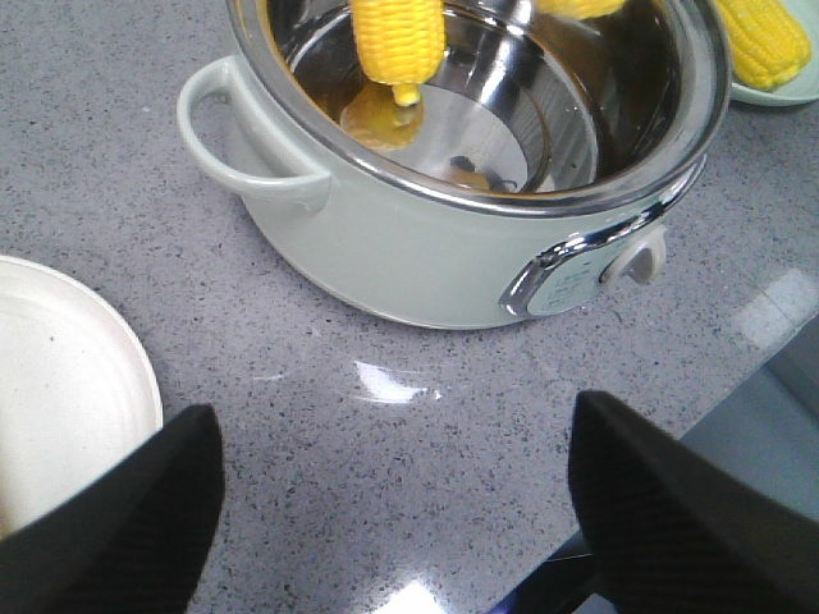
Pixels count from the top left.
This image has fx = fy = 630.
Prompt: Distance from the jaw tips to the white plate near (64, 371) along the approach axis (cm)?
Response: 17 cm.

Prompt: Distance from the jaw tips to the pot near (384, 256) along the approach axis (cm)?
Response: 16 cm.

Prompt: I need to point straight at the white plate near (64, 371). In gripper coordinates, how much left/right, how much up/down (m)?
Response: Left: 0.15 m; down: 0.08 m.

